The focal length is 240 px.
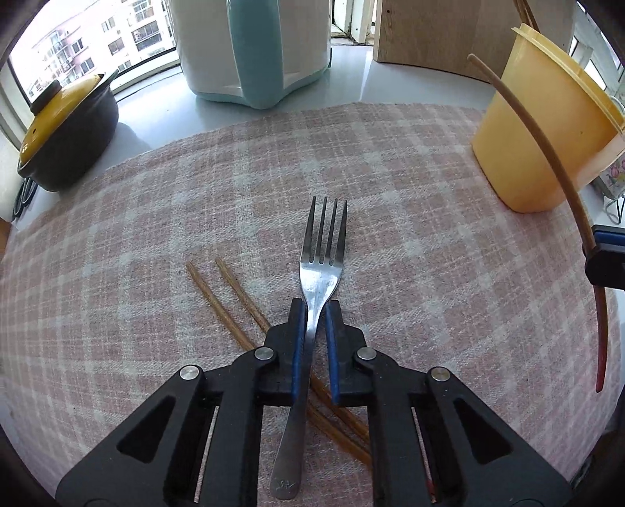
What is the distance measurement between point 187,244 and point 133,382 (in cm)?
10.2

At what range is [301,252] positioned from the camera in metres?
0.138

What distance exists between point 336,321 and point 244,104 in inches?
7.90

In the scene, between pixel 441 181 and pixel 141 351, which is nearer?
pixel 141 351

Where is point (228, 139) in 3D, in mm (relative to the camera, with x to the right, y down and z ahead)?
(-71, -89, 177)

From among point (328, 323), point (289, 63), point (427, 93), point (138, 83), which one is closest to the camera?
point (328, 323)

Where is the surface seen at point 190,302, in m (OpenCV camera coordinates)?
(-0.072, 0.033, 0.125)

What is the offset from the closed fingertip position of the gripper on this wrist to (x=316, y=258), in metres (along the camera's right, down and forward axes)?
(0.002, -0.028, 0.005)

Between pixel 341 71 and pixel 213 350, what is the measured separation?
30.7cm

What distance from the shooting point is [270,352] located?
8.0cm

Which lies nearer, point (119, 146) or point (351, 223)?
point (351, 223)

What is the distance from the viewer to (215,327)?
0.121m

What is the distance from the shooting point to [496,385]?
0.341 feet

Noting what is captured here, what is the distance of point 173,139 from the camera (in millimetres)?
183

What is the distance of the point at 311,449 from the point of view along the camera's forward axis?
3.71 inches

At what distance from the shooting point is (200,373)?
2.61 inches

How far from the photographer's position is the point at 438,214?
15.2cm

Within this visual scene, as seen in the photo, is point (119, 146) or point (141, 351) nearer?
point (141, 351)

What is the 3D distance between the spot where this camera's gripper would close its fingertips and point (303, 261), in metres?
0.027

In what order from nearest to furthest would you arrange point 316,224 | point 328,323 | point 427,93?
point 328,323
point 316,224
point 427,93

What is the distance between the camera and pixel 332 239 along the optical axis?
0.462 feet

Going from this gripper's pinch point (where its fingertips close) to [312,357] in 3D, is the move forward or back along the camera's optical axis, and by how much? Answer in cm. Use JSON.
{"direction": "back", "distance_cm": 2.0}

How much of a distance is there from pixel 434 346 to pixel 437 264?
0.169ft

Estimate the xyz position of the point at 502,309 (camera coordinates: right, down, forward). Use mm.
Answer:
(131, 44, 125)

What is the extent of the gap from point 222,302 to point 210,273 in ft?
0.065

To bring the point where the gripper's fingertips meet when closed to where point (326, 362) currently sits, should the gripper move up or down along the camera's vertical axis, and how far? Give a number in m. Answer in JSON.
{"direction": "down", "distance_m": 0.026}

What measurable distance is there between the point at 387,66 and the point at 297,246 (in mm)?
297
